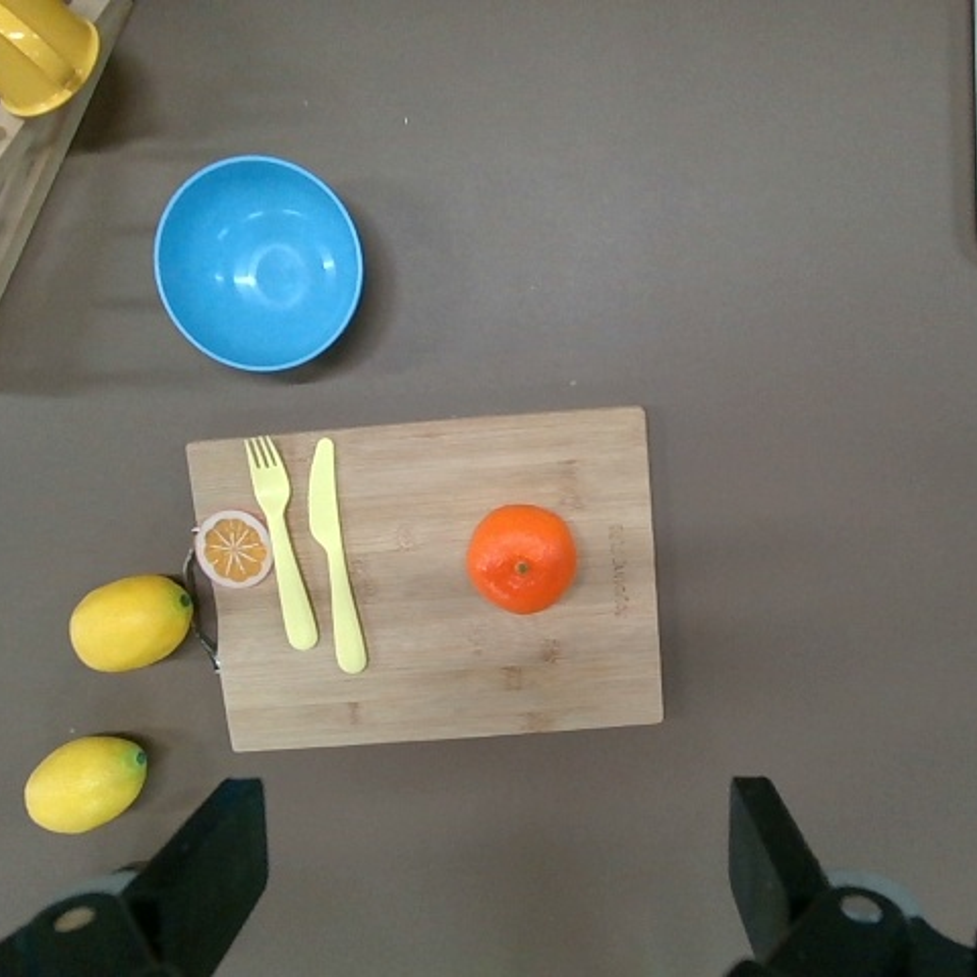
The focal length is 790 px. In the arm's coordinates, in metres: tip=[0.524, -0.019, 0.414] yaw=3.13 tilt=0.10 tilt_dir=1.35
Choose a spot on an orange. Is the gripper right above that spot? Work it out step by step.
Orange: pixel (524, 558)
Going straight down, the gripper lands at: (546, 480)
Offset right in the image ≈ -0.015 m
Offset up in the image ≈ -0.042 m
Image right, in the arm's axes = (cos(yaw), sin(yaw)) = (cos(3.13), sin(3.13)) = (-1.000, 0.012)
Image up, in the arm's axes = (-sin(yaw), cos(yaw)) = (-0.012, -1.000)
Move = offset right × image right + offset up × image up = -0.015 × (-1.000, 0.012) + (-0.042) × (-0.012, -1.000) = (0.016, 0.042) m
New position = tip + move = (0.524, -0.019) + (0.016, 0.042) = (0.540, 0.023) m
Length of the move = √(0.016² + 0.042²) = 0.045 m
Lined up (within 0.02 m)? 0.045 ≥ 0.02, so no
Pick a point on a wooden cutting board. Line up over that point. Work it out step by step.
Wooden cutting board: pixel (458, 666)
Going straight down, the gripper lands at: (546, 480)
Offset right in the image ≈ -0.068 m
Offset up in the image ≈ -0.139 m
Image right, in the arm's axes = (cos(yaw), sin(yaw)) = (cos(3.13), sin(3.13)) = (-1.000, 0.012)
Image up, in the arm's axes = (-sin(yaw), cos(yaw)) = (-0.012, -1.000)
Move = offset right × image right + offset up × image up = -0.068 × (-1.000, 0.012) + (-0.139) × (-0.012, -1.000) = (0.070, 0.138) m
New position = tip + move = (0.524, -0.019) + (0.070, 0.138) = (0.594, 0.119) m
Length of the move = √(0.070² + 0.138²) = 0.155 m
Lined up to begin with (within 0.02 m)? 0.155 ≥ 0.02, so no
